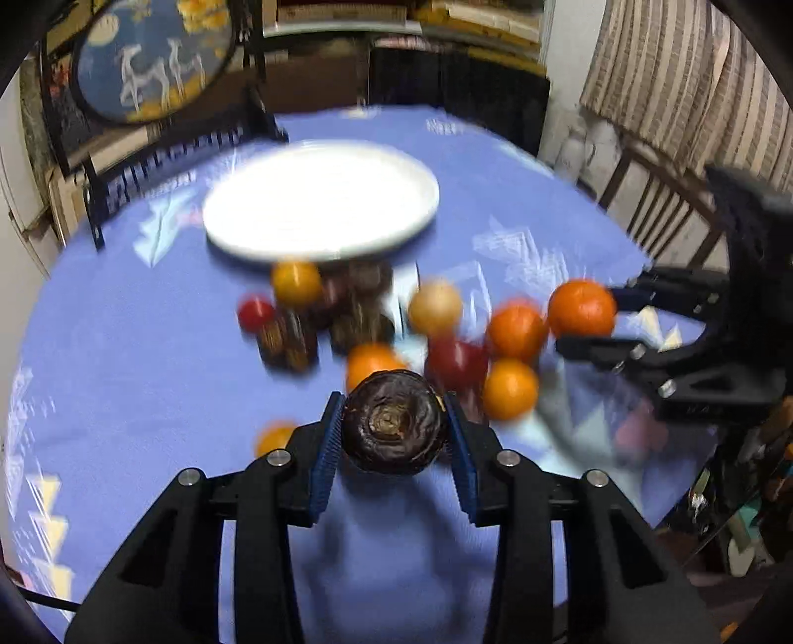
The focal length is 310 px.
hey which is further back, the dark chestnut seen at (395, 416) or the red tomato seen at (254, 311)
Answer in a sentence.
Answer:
Of the two, the dark chestnut seen at (395, 416) and the red tomato seen at (254, 311), the farther is the red tomato.
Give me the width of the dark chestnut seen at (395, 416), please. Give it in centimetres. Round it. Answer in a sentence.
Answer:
The dark chestnut seen at (395, 416) is roughly 4 cm across.
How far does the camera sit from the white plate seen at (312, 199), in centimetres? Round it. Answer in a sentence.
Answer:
The white plate seen at (312, 199) is at a depth of 32 cm.
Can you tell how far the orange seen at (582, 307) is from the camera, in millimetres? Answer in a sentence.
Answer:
In this image, the depth of the orange seen at (582, 307) is roughly 144 mm.
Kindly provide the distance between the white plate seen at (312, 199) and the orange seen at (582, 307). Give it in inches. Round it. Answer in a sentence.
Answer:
distance from the white plate seen at (312, 199) to the orange seen at (582, 307) is roughly 12 in
